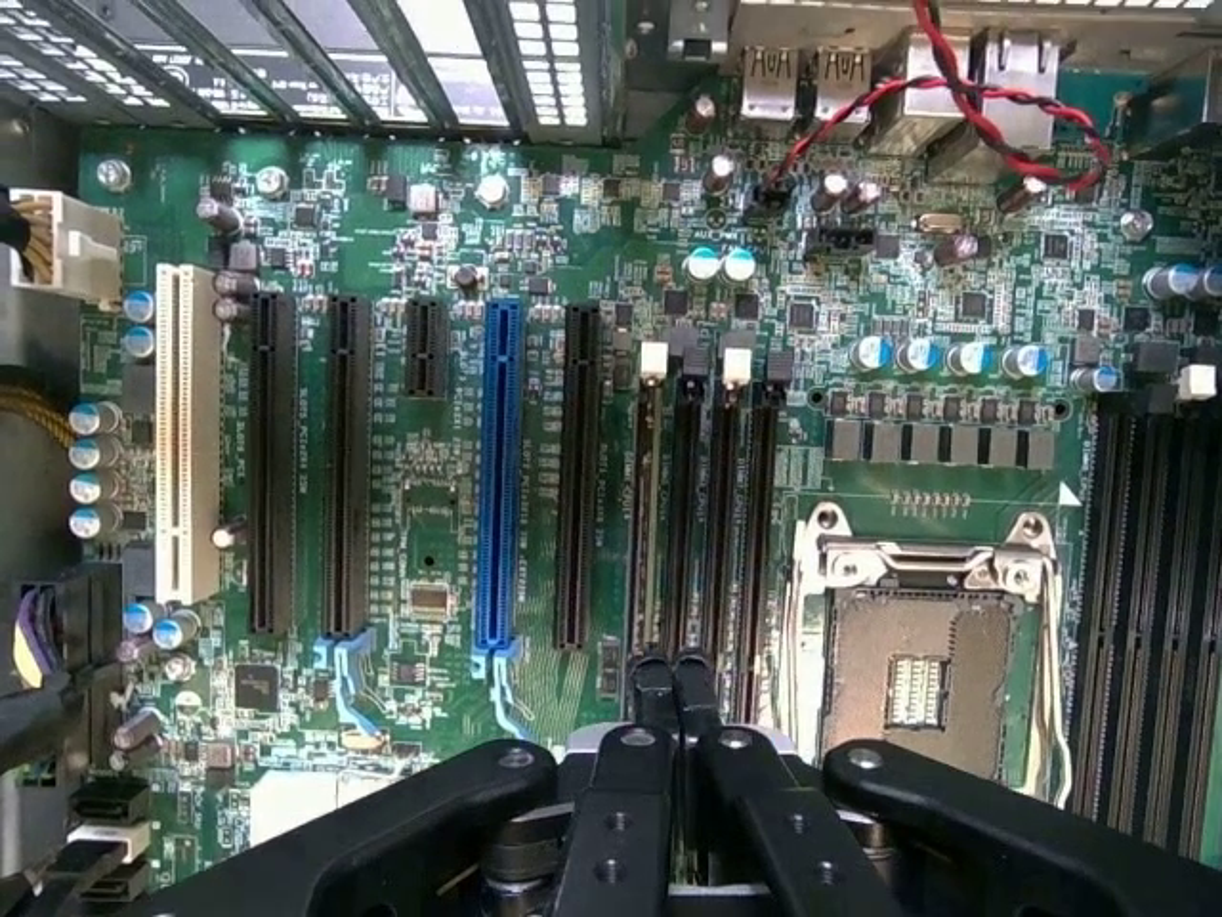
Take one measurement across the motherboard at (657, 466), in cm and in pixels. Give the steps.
Physical size: about 27.2 cm
Opposite edges: (79, 510), (1094, 433)
Size in pixels = sqrt((1094 - 79)^2 + (510 - 433)^2) = 1018 px
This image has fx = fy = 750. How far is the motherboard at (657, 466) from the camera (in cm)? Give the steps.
Distance from the camera = focal length * physical size / size in pixels = 750 * 27.2 / 1018 = 20.0 cm
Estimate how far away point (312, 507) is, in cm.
20.4
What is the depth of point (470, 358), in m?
0.201
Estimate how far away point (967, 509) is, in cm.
20.3
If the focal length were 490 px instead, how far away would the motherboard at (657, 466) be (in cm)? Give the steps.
Distance from the camera = focal length * physical size / size in pixels = 490 * 27.2 / 1018 = 13.1 cm
